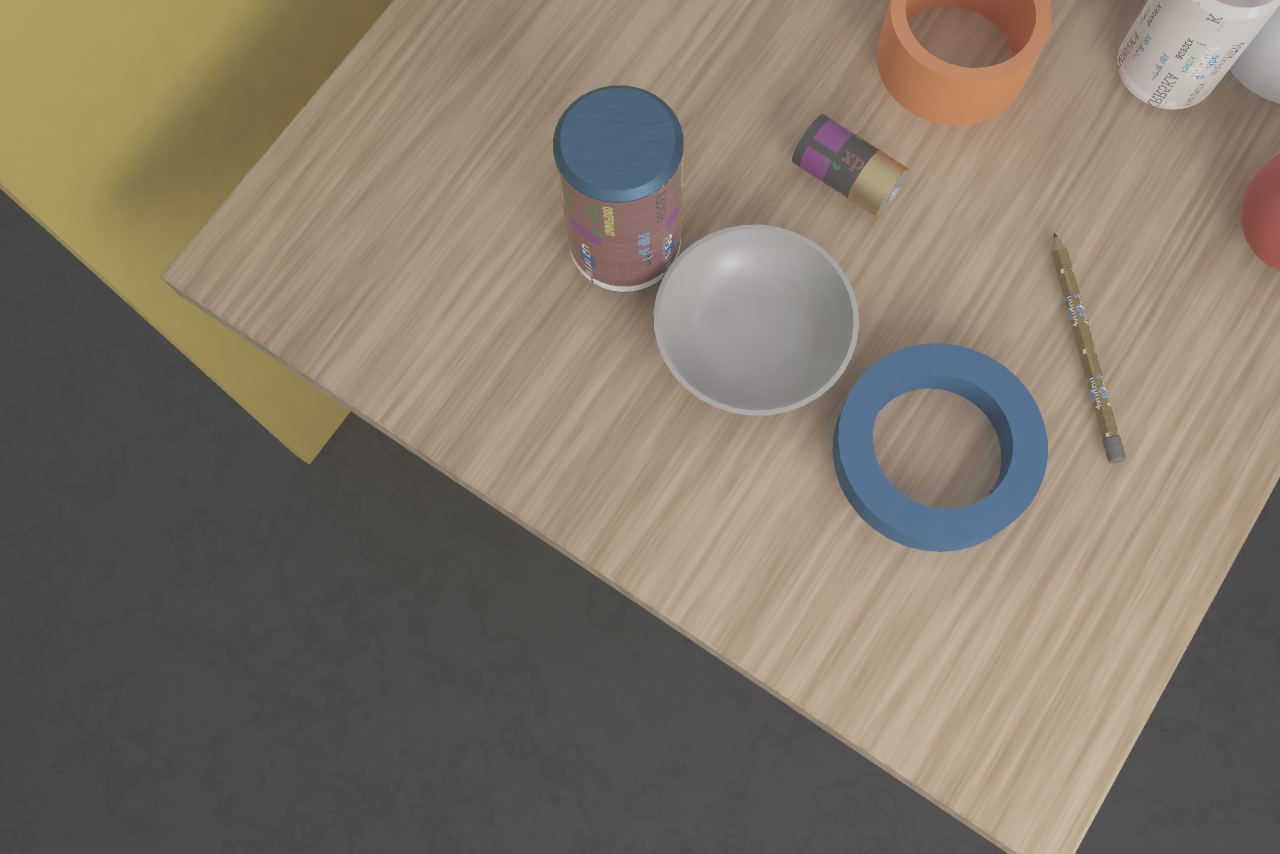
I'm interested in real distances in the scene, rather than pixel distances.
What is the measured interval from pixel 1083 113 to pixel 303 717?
94.1 cm

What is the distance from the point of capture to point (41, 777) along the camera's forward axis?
1.233m

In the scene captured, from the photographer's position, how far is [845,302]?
2.228 feet

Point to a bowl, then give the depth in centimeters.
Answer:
[756,320], 69.9 centimeters

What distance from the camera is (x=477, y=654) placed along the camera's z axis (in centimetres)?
126.1

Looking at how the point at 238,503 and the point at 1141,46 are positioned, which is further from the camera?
the point at 238,503

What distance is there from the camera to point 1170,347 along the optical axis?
694 mm

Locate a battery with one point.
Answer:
(849, 165)

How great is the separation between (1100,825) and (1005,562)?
0.681 metres

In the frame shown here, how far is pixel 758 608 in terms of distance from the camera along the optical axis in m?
0.656

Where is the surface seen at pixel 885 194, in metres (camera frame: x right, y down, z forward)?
(0.141, -0.134, 0.693)

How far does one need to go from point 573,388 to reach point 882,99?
265 millimetres

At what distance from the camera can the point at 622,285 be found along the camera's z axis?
0.696 metres

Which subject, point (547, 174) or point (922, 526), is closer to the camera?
point (922, 526)

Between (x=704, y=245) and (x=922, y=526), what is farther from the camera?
(x=704, y=245)

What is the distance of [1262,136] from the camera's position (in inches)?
28.82

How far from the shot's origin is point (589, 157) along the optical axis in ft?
1.967

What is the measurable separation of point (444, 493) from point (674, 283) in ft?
2.246

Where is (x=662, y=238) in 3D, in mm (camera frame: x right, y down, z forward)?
(12, -103, 656)
